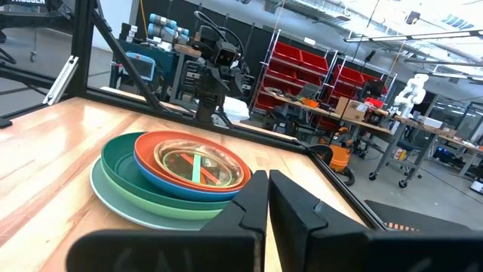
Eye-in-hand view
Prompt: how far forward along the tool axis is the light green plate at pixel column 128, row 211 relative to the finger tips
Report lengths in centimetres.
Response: It's 15.8 cm.

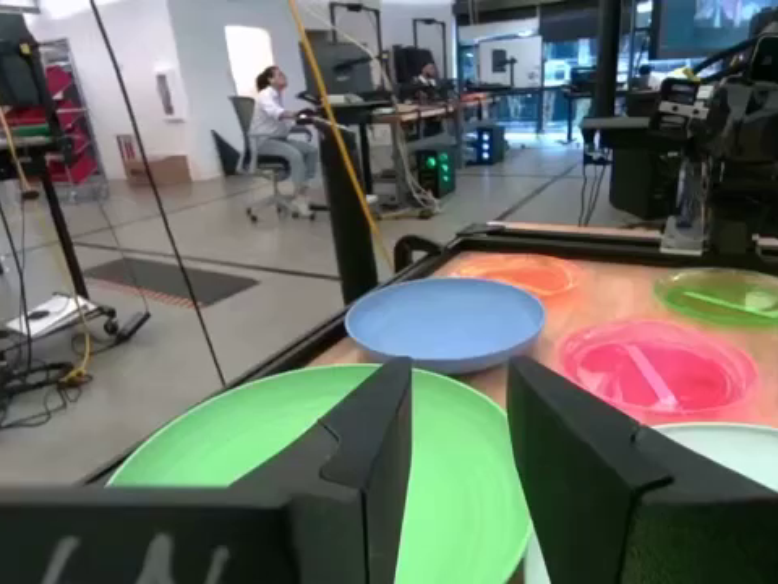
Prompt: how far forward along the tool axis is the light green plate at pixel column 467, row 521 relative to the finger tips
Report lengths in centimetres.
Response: It's 15.4 cm.

